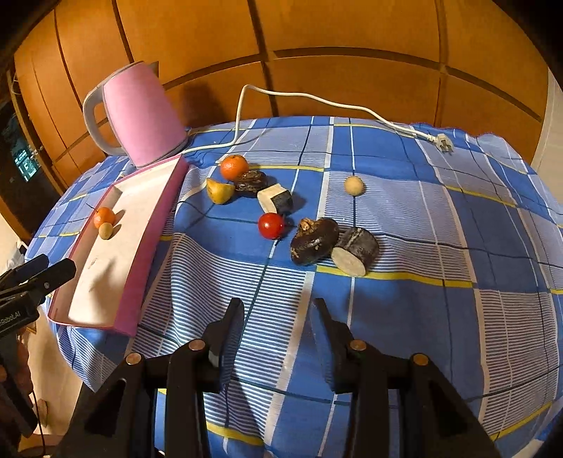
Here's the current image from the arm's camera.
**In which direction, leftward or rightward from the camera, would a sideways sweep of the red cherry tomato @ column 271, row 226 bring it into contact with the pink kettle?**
leftward

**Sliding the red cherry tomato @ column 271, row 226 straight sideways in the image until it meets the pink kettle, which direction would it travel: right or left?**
left

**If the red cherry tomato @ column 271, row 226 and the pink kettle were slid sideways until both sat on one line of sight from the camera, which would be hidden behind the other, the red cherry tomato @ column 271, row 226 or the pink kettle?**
the pink kettle

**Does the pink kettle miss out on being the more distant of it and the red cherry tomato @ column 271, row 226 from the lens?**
no

